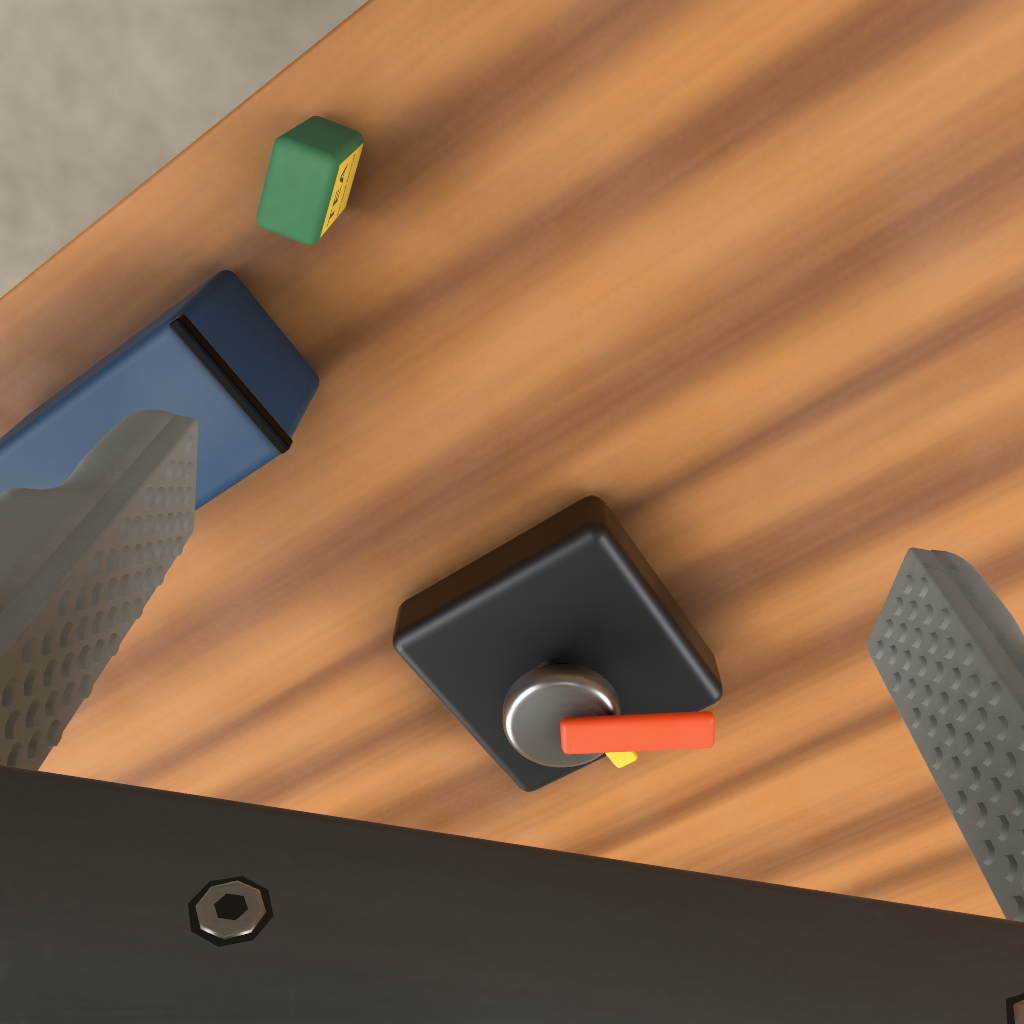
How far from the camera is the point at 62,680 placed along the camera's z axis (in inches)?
4.22

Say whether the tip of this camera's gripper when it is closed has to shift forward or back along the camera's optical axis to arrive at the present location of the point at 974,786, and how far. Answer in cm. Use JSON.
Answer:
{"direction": "back", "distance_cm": 3.0}

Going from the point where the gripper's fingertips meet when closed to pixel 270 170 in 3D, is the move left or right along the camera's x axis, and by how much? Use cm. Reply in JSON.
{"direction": "left", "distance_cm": 7.1}

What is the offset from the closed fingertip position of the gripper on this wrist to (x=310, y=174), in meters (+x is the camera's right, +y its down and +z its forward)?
(-0.060, -0.095, 0.107)

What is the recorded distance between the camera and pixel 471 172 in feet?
1.004

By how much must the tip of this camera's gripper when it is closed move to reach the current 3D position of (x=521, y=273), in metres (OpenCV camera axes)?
(-0.003, -0.083, 0.169)

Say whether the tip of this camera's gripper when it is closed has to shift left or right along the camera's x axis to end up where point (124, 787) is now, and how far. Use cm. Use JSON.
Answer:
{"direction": "left", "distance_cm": 3.1}

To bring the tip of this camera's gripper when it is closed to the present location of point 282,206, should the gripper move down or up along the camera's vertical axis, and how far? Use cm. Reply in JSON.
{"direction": "up", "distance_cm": 8.7}

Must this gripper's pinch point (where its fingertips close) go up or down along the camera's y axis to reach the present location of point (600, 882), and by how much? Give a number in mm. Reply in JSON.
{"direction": "down", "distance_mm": 20}

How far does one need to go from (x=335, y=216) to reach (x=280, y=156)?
3.5 centimetres

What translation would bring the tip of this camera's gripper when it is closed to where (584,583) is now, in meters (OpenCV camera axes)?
(0.020, 0.021, 0.191)

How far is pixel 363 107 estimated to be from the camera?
29.7 cm

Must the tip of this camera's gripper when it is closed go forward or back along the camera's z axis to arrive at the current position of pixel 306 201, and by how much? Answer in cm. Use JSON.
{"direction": "forward", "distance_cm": 11.0}

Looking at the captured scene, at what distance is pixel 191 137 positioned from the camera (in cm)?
110.6

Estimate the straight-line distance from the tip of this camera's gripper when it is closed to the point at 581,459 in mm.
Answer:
203

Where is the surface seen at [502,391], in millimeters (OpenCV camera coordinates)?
(-3, -43, 341)

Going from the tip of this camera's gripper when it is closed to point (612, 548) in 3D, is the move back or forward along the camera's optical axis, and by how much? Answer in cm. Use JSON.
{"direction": "forward", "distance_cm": 18.6}

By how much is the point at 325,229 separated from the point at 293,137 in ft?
0.089

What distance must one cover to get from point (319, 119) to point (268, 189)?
0.145ft

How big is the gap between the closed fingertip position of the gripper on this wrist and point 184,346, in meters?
0.164
